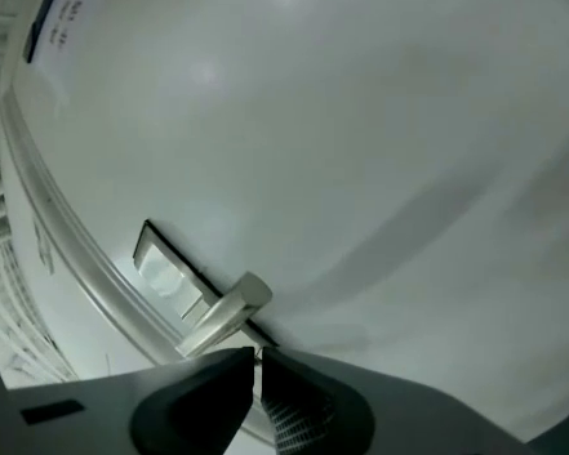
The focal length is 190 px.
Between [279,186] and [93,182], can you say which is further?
[93,182]

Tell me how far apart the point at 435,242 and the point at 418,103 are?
9.5 cm

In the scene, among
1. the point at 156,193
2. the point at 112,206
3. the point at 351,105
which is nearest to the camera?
the point at 351,105

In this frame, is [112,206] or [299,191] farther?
[112,206]

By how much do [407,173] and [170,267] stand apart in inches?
8.78

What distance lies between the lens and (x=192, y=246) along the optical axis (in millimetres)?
178

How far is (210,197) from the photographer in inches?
6.21

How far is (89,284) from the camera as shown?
8.93 inches

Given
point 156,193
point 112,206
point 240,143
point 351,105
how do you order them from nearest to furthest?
point 351,105 → point 240,143 → point 156,193 → point 112,206

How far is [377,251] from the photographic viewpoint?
13.9 cm

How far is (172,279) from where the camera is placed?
0.606ft

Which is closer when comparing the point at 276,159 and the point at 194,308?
the point at 276,159

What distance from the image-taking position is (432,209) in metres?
0.122

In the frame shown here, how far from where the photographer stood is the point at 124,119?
15.2cm

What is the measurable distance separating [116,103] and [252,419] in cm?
50.4

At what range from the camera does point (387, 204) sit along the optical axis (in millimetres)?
129

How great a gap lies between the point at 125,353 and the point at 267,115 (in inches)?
22.66

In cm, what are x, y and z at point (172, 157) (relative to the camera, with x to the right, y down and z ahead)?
(-9.7, -6.5, 15.5)

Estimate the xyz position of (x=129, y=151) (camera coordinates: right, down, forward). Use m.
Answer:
(-0.156, -0.085, 0.162)

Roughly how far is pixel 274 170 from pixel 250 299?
0.091 m

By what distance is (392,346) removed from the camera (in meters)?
0.158

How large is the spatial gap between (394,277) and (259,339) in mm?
146

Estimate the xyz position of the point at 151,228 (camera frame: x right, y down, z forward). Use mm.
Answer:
(-142, -2, 182)
